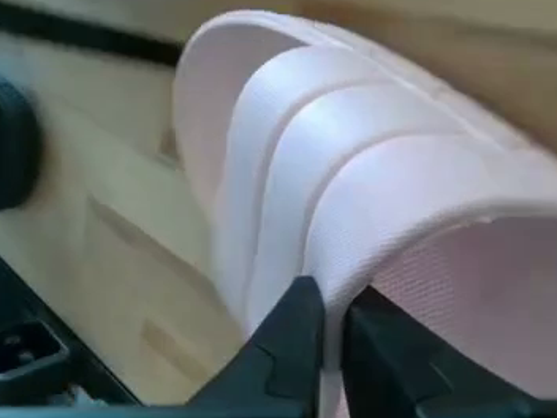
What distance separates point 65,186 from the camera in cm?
31.5

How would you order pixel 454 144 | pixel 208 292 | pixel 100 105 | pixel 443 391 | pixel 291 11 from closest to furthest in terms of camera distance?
pixel 443 391 < pixel 454 144 < pixel 291 11 < pixel 208 292 < pixel 100 105

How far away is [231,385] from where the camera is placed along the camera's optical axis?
0.062m

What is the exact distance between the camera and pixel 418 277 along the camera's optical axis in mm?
141

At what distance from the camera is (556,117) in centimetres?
13.9

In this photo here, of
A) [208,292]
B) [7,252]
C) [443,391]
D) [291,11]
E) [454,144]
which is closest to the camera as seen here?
[443,391]

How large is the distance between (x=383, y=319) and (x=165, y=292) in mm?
194

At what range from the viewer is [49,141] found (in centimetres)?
32.2

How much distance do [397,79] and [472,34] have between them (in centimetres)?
3.6

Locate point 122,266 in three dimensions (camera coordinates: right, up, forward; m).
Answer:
(-0.085, -0.032, 0.282)

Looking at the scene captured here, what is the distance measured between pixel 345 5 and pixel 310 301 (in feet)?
0.412

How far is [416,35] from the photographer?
163mm

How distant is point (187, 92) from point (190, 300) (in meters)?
0.102

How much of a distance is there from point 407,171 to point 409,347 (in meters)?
0.042

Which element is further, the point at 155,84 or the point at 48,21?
the point at 48,21

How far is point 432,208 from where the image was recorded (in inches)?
3.68

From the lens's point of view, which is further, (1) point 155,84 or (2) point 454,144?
(1) point 155,84

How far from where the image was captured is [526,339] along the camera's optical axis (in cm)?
13.9

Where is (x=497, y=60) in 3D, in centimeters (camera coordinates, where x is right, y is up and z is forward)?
(6.4, 4.3, 14.8)

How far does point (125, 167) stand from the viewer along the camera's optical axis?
0.271 metres

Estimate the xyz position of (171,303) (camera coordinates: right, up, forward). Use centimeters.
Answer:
(-5.3, -4.7, 25.6)

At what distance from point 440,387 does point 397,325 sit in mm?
19

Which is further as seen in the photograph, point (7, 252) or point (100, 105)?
point (7, 252)
